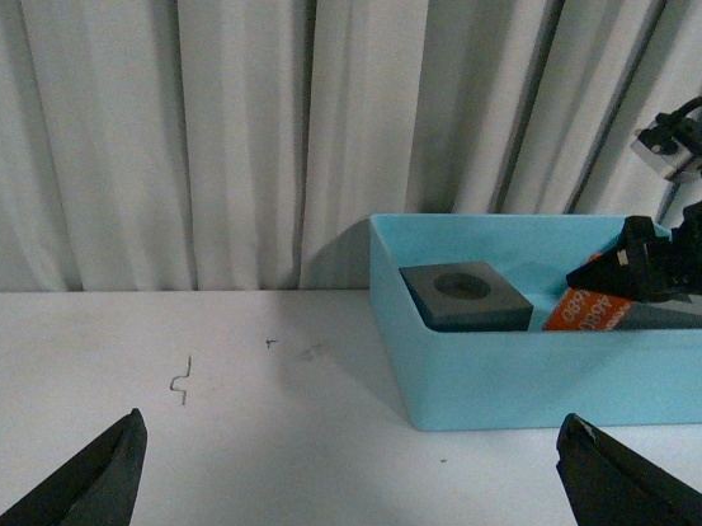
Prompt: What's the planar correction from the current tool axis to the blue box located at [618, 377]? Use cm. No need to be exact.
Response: The sideways and vertical offset from the gripper's axis to the blue box located at [618, 377] is 24 centimetres right and 17 centimetres down.

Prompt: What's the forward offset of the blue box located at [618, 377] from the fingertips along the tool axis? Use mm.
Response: The approach depth from the fingertips to the blue box located at [618, 377] is about 231 millimetres.

